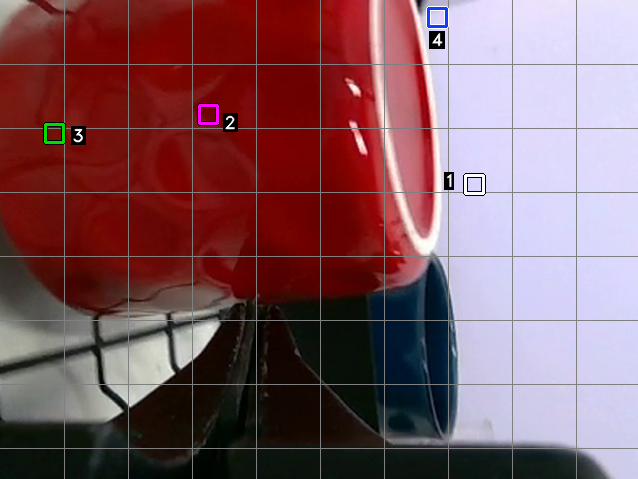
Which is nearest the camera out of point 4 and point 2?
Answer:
Point 2, it seems.
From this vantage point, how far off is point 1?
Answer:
Depth: 68.5 centimetres.
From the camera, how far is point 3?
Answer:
12.6 centimetres.
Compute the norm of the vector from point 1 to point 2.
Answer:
Around 60.1 centimetres.
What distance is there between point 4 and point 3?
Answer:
Around 67.2 centimetres, point to point.
